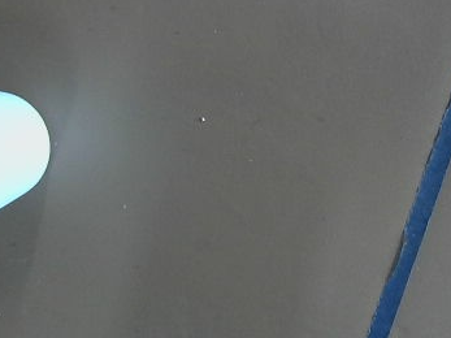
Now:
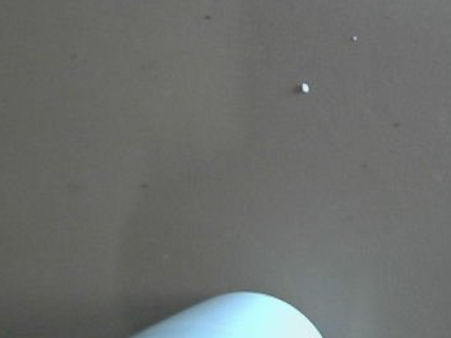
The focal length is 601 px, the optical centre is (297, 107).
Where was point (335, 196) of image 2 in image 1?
[70, 45]
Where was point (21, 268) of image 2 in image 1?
out of view
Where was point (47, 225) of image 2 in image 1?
out of view
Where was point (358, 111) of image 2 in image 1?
out of view
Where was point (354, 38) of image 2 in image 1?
out of view
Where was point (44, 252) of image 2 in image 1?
out of view
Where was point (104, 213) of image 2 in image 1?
out of view
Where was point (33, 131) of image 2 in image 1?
out of view
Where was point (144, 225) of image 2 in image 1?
out of view
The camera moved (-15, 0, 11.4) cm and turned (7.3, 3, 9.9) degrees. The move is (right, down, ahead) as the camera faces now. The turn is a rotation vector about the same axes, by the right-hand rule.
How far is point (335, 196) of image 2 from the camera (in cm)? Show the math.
Same point in image 1: (70, 45)
Lens distortion: small
With the camera's turn undone = (70, 45) rotated by (-7.3, -3, -9.9) degrees = (33, 164)
Disparity in x = 33 - 335 = -302 px
Pixels from centre = 33 - 297 = -264 px
Depth = (focal length · move right - pixels from centre · move ahead) / disparity = (601 · (-15) - (-264) · 11.4) / (-302) = (-9015 - (-3009.6)) / (-302) = -6005.4 / (-302) = 19.9 cm
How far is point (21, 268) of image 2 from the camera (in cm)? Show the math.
Same point in image 1: out of view, so can't triangulate
Depth by eye ≈ 20.5 cm
